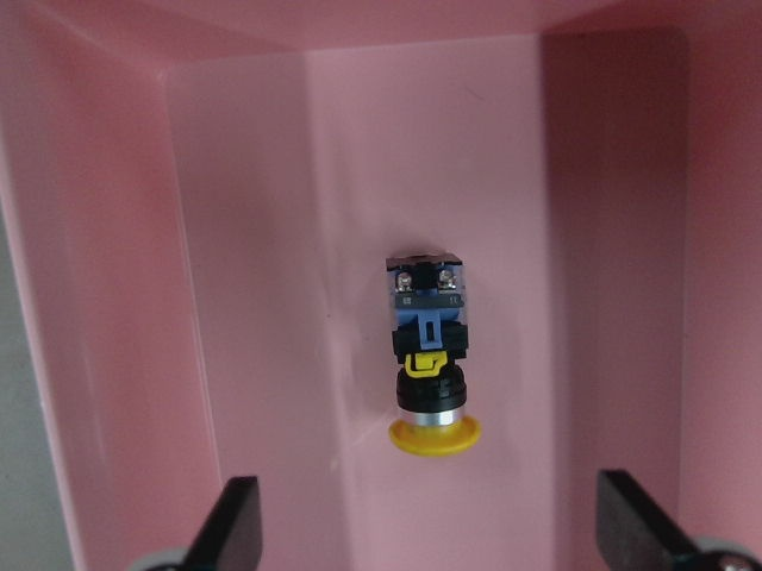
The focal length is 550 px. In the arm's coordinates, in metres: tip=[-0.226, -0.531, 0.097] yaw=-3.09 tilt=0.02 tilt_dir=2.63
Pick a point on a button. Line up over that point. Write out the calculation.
Button: at (435, 363)
Where the gripper would land: (411, 415)
Error right in the image ≈ 0.009 m
Error up in the image ≈ 0.023 m
Image right, in the arm's axes = (cos(yaw), sin(yaw)) = (cos(-3.09), sin(-3.09)) = (-0.999, -0.052)
Image up, in the arm's axes = (-sin(yaw), cos(yaw)) = (0.052, -0.999)
Move = error right × image right + error up × image up = 0.009 × (-0.999, -0.052) + 0.023 × (0.052, -0.999) = (-0.008, -0.023) m
Goal = tip + move = (-0.226, -0.531) + (-0.008, -0.023) = (-0.234, -0.554) m
Length of the move = √((-0.008)² + (-0.023)²) = 0.024 m
Lined up to begin with (within 0.02 m)? 0.024 ≥ 0.02, so no
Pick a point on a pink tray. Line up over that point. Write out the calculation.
Pink tray: at (120, 299)
Where the gripper would land: (411, 415)
Error right in the image ≈ -0.102 m
Error up in the image ≈ 0.052 m
Image right, in the arm's axes = (cos(yaw), sin(yaw)) = (cos(-3.09), sin(-3.09)) = (-0.999, -0.052)
Image up, in the arm's axes = (-sin(yaw), cos(yaw)) = (0.052, -0.999)
Move = error right × image right + error up × image up = -0.102 × (-0.999, -0.052) + 0.052 × (0.052, -0.999) = (0.105, -0.047) m
Goal = tip + move = (-0.226, -0.531) + (0.105, -0.047) = (-0.121, -0.578) m
Length of the move = √(0.105² + (-0.047)²) = 0.115 m
Lined up to begin with (within 0.02 m)? 0.115 ≥ 0.02, so no
